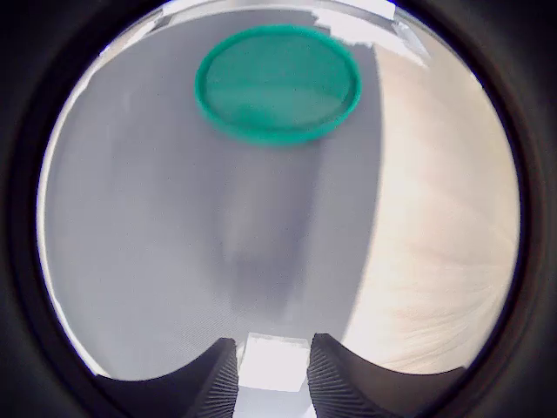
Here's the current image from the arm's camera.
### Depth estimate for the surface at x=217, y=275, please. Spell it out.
eleven centimetres

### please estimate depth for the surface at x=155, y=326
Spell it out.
eleven centimetres

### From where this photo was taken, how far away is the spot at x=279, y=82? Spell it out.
eleven centimetres

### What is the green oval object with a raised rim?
A shallow green dish or lid

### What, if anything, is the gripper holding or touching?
The gripper appears to be holding a small white block between its dark, ridged fingers.

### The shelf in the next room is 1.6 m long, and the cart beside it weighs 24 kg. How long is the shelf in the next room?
1.6 m

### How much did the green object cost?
Can't tell from the photo

